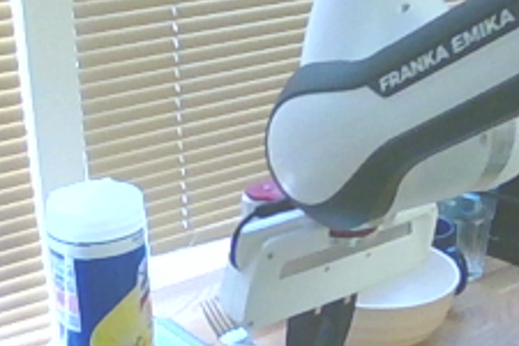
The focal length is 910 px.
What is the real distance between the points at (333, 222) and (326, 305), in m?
0.197
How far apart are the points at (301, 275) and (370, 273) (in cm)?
7.8
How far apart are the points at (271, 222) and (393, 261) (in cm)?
13.8
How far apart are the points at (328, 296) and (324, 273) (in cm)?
2.6
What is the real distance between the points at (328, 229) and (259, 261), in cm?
6.6
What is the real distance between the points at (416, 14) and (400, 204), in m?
0.135
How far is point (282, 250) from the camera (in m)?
0.664
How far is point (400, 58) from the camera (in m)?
0.473
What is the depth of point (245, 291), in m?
0.665
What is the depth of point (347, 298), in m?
0.742
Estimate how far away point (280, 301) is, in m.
0.687
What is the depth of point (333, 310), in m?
0.744
